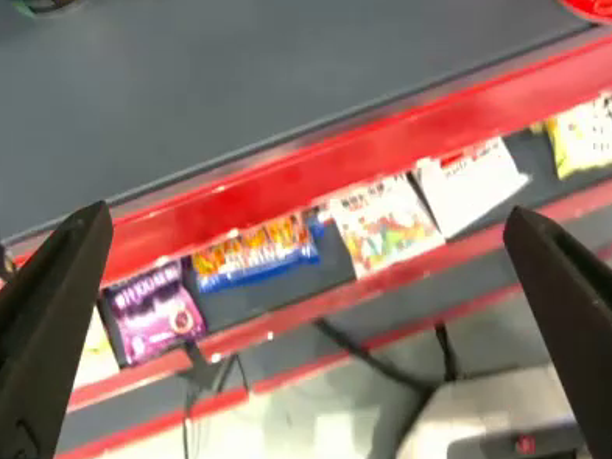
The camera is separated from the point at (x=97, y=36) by 0.306 meters.
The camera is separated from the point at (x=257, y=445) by 1.067 meters.
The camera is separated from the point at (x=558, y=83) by 0.298 meters.
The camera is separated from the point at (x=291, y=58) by 0.292 meters.
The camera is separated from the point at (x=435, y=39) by 0.291 meters.
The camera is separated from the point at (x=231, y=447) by 1.065 meters.
